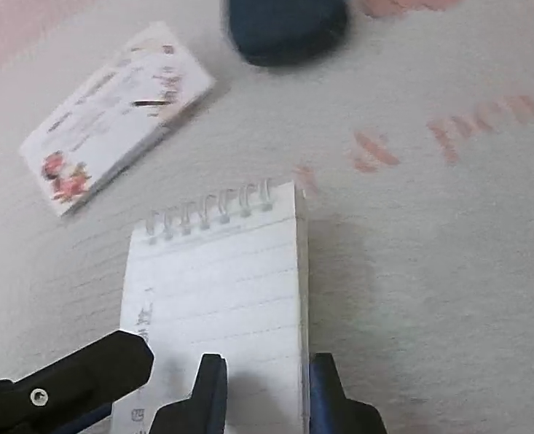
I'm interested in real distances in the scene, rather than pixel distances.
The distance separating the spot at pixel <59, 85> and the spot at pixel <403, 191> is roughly 26.2 cm.
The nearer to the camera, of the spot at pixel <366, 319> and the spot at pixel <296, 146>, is the spot at pixel <366, 319>.
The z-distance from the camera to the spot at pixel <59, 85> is 29.6 cm.
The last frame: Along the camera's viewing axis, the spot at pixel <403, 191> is 15.3 cm out.
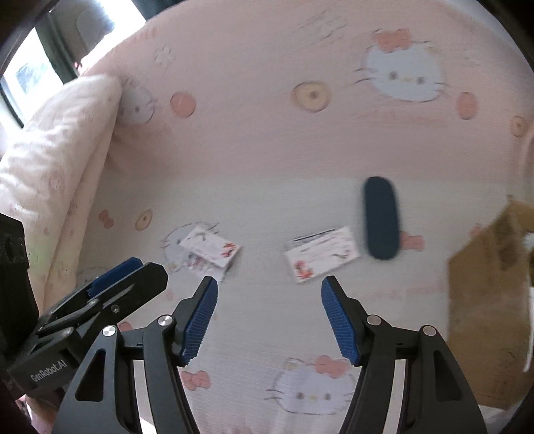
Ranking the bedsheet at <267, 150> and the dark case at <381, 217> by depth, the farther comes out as the bedsheet.
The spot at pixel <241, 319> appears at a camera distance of 29.4 cm.
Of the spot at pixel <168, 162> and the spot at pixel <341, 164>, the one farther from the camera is the spot at pixel <168, 162>.
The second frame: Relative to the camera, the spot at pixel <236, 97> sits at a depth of 34.7 cm.
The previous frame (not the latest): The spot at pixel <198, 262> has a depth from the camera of 15.9 cm.
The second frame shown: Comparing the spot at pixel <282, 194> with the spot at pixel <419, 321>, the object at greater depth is the spot at pixel <282, 194>.
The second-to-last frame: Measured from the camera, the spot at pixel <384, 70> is 18.2 cm away.
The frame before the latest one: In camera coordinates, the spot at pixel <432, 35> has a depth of 18.1 cm.
